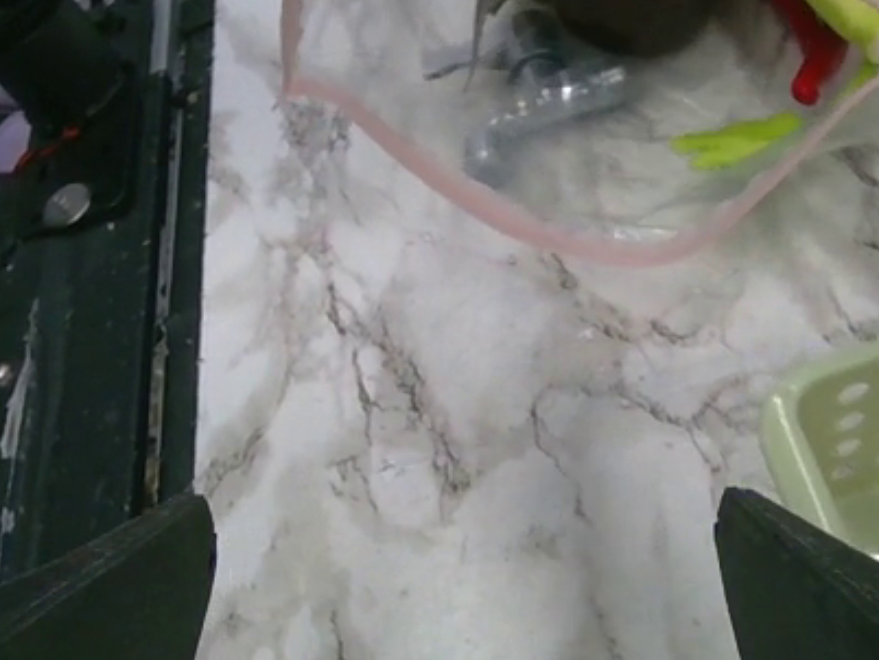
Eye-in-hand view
Exercise: find the lateral displacement from the fingertips to the zip-top bag seen at (674, 33). In inches, please. Right by 3.6 in
What advance is still needed to bring the fingertips level with the zip-top bag seen at (674, 33), in inches? Roughly 12.0 in
